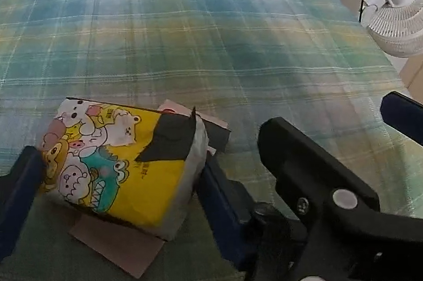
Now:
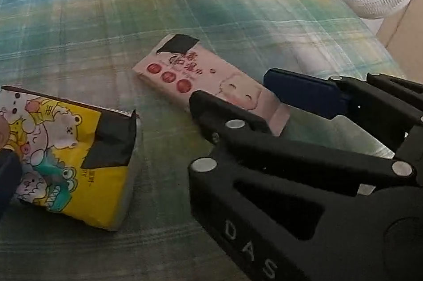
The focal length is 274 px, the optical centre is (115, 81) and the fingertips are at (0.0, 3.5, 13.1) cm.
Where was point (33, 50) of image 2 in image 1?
[56, 78]
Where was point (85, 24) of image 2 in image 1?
[114, 54]
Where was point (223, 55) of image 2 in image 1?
[255, 104]
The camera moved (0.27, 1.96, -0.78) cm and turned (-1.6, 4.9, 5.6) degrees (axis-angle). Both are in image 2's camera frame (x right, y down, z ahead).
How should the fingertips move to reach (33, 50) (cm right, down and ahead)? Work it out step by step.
Same point in image 1: (56, 78)
Lens distortion: small
Without the rotation = (56, 78) rotated by (1.6, -4.9, -5.6) degrees = (31, 77)
Parallax in y = 77 − 50 = 27 px
Pixels from centre = 77 − 81 = -4 px
Depth = (focal length × move down − pixels from centre × move ahead) ÷ parallax = (274 × 1.96 − (-4) × (-0.78)) ÷ 27 = (537.04 − 3.12) ÷ 27 = 533.92 ÷ 27 = 19.8 cm
Right of the camera ≈ -6.2 cm
Down from the camera ≈ -2.3 cm
From the fingertips = (right, down, depth) − fingertips = (-6.2, -2.3, 19.8) − (0.0, 3.5, 13.1) = (-6.2, -5.8, 6.7) cm
If I closed now, would that point be between the fingertips? no
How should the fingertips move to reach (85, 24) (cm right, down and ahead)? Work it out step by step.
Same point in image 1: (114, 54)
Lens distortion: small
Without the rotation = (114, 54) rotated by (1.6, -4.9, -5.6) degrees = (87, 48)
Parallax in y = 48 − 24 = 24 px
Pixels from centre = 48 − 81 = -33 px
Depth = (focal length × move down − pixels from centre × move ahead) ÷ parallax = (274 × 1.96 − (-33) × (-0.78)) ÷ 24 = (537.04 − 25.74) ÷ 24 = 511.3 ÷ 24 = 21.3 cm
Right of the camera = (x − centre x) × depth ÷ focal length = (85 − 115) × 21.3 ÷ 274 = -2.3 cm
Down from the camera = (y − centre y) × depth ÷ focal length = (24 − 81) × 21.3 ÷ 274 = -4.4 cm
From the fingertips = (right, down, depth) − fingertips = (-2.3, -4.4, 21.3) − (0.0, 3.5, 13.1) = (-2.3, -7.9, 8.2) cm
If I closed now, would that point be between the fingertips? no
